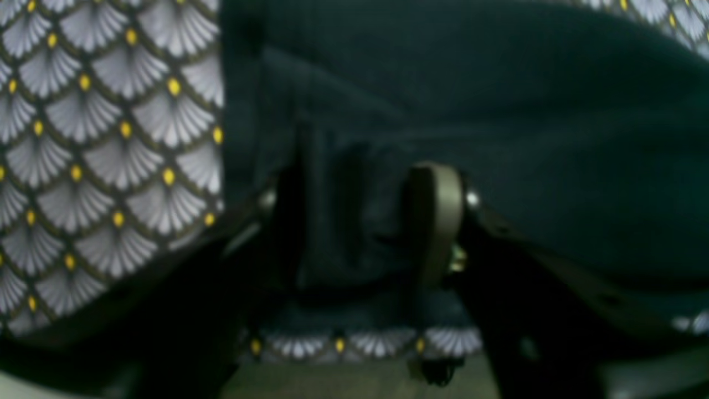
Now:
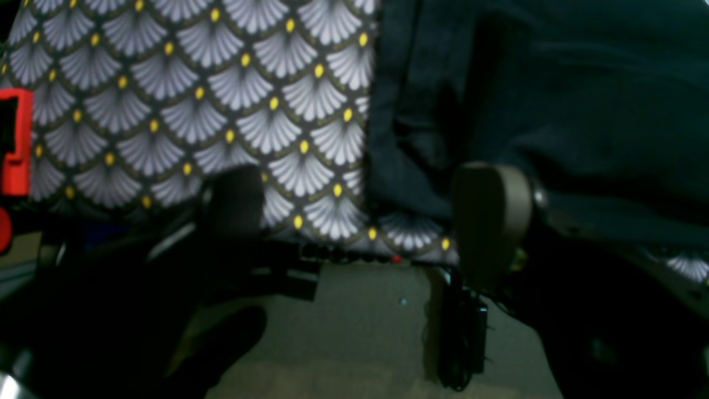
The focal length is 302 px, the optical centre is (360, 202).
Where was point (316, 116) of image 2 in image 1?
[171, 226]
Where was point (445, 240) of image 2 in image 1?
[339, 342]
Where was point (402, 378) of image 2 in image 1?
[388, 382]
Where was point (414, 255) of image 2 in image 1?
[307, 361]
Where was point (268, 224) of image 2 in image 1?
hidden
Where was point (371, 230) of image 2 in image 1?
[254, 344]
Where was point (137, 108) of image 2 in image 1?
out of view
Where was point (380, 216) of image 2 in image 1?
[261, 329]
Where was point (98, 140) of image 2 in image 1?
out of view
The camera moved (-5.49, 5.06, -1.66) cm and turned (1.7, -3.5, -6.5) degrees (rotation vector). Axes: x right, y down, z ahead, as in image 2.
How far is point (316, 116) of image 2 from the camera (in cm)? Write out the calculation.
In image 1: (171, 226)
Lens distortion: small
Without the rotation = (171, 226) rotated by (-1.7, 3.5, 6.5) degrees = (194, 214)
Disparity in x = 194 - 316 = -122 px
Pixels from centre = 194 - 360 = -166 px
Depth = (focal length * move right - pixels from centre * move ahead) / disparity = (302 * (-5.49) - (-166) * (-1.66)) / (-122) = (-1657.98 - 275.56) / (-122) = -1933.54 / (-122) = 15.8 cm
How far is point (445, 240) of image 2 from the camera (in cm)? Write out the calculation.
In image 1: (339, 342)
Lens distortion: small
Without the rotation = (339, 342) rotated by (-1.7, 3.5, 6.5) degrees = (341, 350)
Disparity in y = 350 - 240 = 110 px
Pixels from centre = 350 - 202 = 148 px
Depth = (focal length * move down - pixels from centre * move ahead) / disparity = (302 * 5.06 - 148 * (-1.66)) / 110 = (1528.12 - (-245.68)) / 110 = 1773.8 / 110 = 16.1 cm
